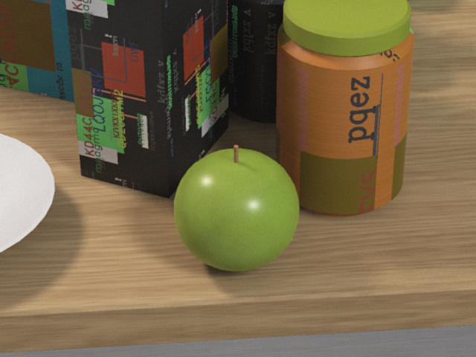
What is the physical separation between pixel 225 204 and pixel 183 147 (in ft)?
0.352

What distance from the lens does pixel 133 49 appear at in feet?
2.470

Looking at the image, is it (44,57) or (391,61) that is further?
(44,57)

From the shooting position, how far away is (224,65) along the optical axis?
0.836m

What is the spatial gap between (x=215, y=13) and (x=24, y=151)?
0.469 feet

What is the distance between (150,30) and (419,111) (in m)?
0.226

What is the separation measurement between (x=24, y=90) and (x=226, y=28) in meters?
0.165

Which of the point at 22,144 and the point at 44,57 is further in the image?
the point at 44,57

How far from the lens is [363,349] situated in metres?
1.616

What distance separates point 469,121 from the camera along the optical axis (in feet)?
2.868

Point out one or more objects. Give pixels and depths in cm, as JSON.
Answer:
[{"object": "jar", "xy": [343, 101], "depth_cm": 73.6}]

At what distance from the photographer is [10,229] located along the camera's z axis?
76.4cm

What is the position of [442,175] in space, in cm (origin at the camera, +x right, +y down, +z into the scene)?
(12.7, -0.2, 82.3)

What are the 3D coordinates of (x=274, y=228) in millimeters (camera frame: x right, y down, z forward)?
(20, 27, 714)

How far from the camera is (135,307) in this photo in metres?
0.723

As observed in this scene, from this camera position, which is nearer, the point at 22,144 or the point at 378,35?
the point at 378,35

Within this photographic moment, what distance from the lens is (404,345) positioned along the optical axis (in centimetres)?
162.1

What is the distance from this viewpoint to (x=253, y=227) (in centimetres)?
70.8
